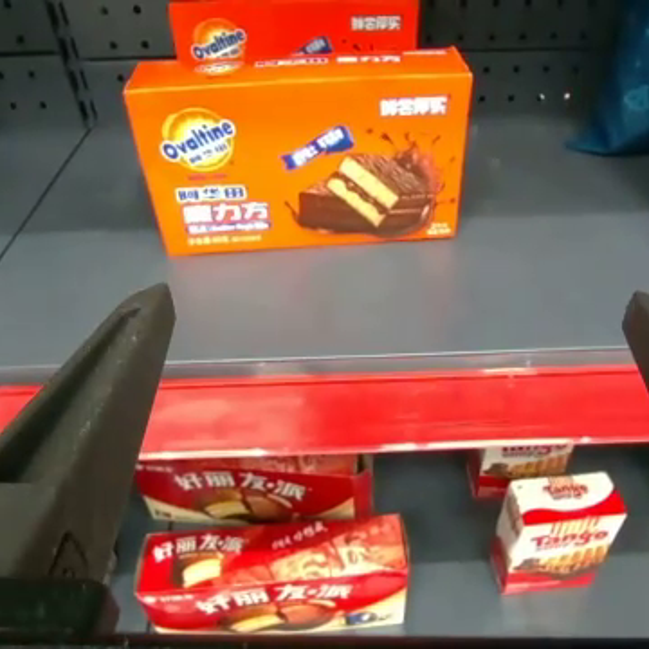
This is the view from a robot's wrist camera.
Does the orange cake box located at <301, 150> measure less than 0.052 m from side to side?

no

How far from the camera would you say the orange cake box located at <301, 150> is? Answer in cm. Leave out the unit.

32.7

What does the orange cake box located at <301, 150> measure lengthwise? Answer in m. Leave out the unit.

0.181

